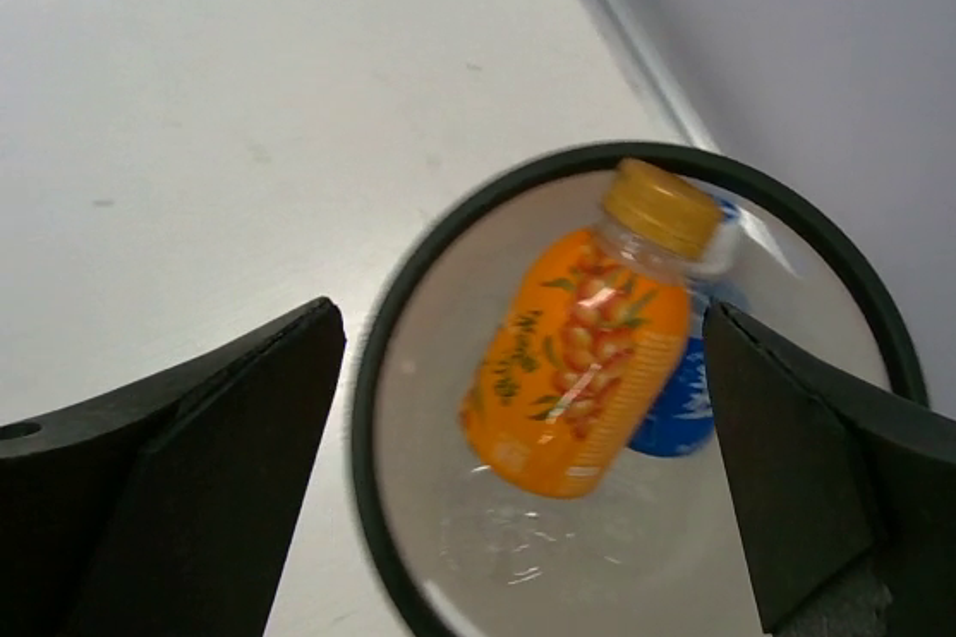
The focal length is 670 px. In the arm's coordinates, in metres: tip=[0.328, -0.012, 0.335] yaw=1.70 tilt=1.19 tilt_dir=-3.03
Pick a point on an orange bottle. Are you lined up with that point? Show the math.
Orange bottle: pixel (589, 342)
Spot straight below the gripper: (519, 361)
Offset right in the picture ≈ 0.022 m
Offset up in the picture ≈ 0.005 m
Picture right, in the arm's axes = (cos(yaw), sin(yaw)) = (cos(1.70), sin(1.70)) = (-0.129, 0.992)
Picture up, in the arm's axes = (-sin(yaw), cos(yaw)) = (-0.992, -0.129)
Move = offset right × picture right + offset up × picture up = 0.022 × (-0.129, 0.992) + 0.005 × (-0.992, -0.129) = (-0.008, 0.021) m
Goal = tip + move = (0.328, -0.012) + (-0.008, 0.021) = (0.320, 0.009) m
Distance to move = √((-0.008)² + 0.021²) = 0.022 m
Lined up (within 0.02 m)? 0.022 ≥ 0.02, so no
